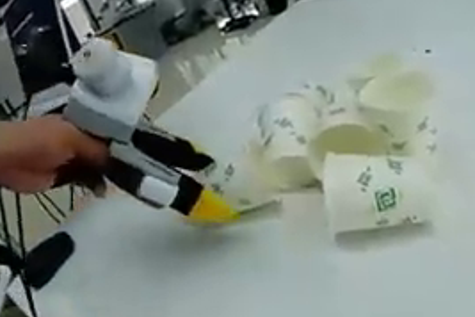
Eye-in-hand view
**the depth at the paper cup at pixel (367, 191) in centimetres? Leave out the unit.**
28

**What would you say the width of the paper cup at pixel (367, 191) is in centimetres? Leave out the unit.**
5

